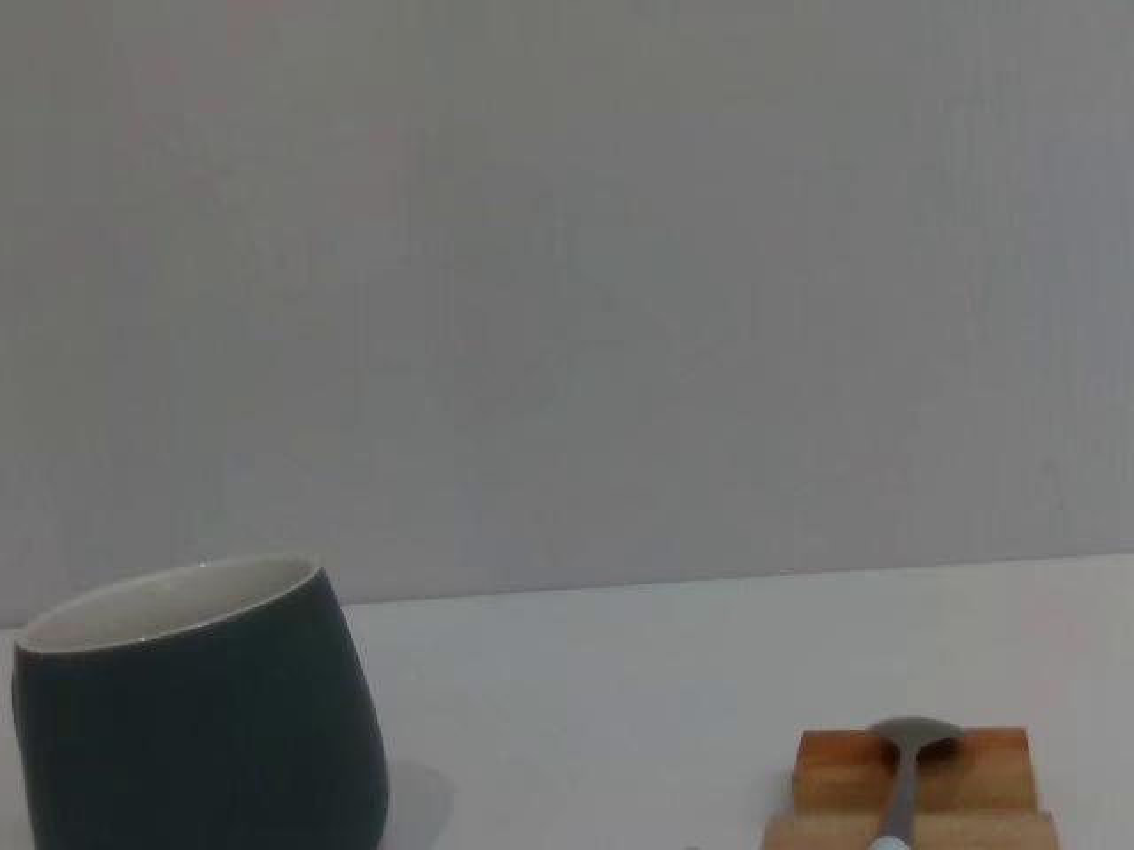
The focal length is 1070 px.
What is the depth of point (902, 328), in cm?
49.4
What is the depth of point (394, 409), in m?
0.545
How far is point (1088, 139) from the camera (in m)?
0.462
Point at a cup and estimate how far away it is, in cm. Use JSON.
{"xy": [190, 700], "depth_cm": 26.9}
